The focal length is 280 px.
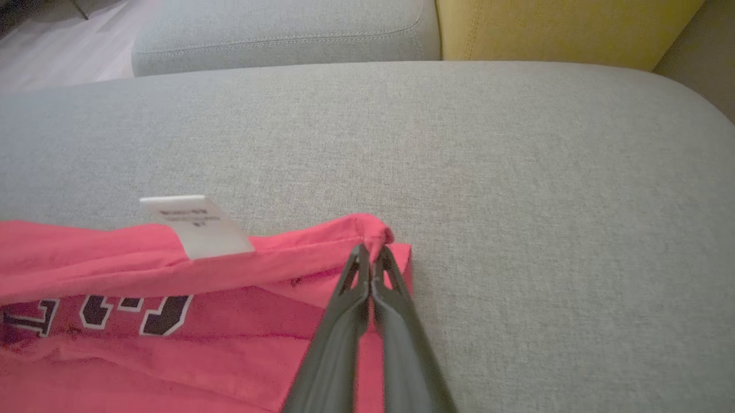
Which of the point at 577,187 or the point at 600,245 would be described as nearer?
the point at 600,245

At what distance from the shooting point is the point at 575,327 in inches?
6.37

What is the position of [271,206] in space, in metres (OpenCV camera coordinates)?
(-0.073, -0.018, 0.214)

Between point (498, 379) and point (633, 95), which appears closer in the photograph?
point (498, 379)

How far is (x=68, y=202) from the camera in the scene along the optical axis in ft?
0.773

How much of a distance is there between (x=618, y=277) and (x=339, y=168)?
20.4 centimetres

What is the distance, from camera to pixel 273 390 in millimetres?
146

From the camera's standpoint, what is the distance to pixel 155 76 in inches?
14.08

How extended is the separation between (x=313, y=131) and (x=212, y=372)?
198mm

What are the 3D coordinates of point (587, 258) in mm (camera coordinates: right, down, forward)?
(141, 19, 180)

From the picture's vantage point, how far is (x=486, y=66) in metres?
0.318

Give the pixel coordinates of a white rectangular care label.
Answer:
(196, 226)

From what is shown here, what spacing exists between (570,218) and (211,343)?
246mm

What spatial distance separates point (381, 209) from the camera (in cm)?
20.6

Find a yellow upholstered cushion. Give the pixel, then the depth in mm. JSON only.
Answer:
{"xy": [563, 28], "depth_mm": 355}

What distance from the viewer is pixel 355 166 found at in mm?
228

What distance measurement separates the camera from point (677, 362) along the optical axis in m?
0.149

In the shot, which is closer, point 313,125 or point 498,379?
point 498,379

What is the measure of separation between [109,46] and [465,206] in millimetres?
1812
